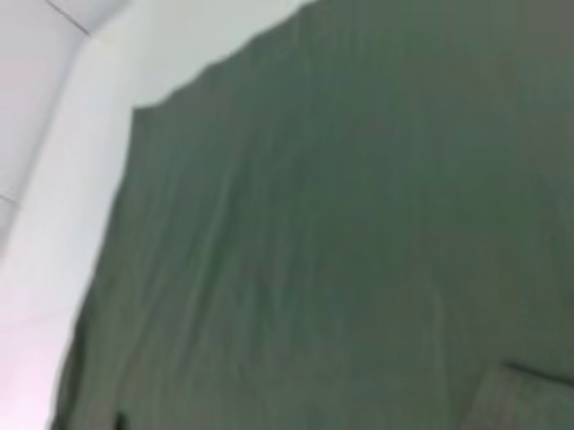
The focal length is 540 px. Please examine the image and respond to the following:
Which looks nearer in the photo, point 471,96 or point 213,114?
point 471,96

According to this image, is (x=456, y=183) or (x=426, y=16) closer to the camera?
(x=456, y=183)

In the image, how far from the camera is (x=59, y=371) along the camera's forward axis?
544mm

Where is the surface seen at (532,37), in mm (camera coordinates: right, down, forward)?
(149, -112, 341)

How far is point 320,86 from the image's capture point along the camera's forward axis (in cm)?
46.7

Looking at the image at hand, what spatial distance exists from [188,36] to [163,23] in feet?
0.359

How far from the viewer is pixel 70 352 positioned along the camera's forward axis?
1.757 feet

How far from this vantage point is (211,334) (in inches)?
16.24

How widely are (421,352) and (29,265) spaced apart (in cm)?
59.7

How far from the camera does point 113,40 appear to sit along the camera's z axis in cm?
92.2

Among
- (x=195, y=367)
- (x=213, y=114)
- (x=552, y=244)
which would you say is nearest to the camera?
(x=552, y=244)

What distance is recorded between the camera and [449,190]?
327 millimetres

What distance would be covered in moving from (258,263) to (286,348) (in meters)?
0.079

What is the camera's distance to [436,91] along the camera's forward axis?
373mm

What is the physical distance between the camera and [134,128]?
69.5 centimetres

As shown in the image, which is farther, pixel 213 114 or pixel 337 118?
pixel 213 114

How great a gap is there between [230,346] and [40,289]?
0.375 meters

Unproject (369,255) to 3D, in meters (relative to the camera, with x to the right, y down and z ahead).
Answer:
(0.049, 0.025, 0.345)

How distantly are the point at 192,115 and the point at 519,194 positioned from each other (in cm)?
40.1

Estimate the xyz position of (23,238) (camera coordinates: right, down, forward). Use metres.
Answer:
(-0.381, 0.031, 0.779)

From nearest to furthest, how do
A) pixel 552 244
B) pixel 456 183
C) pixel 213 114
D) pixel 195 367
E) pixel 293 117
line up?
pixel 552 244 → pixel 456 183 → pixel 195 367 → pixel 293 117 → pixel 213 114

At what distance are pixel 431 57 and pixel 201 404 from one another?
11.65 inches

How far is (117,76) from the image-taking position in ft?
2.730
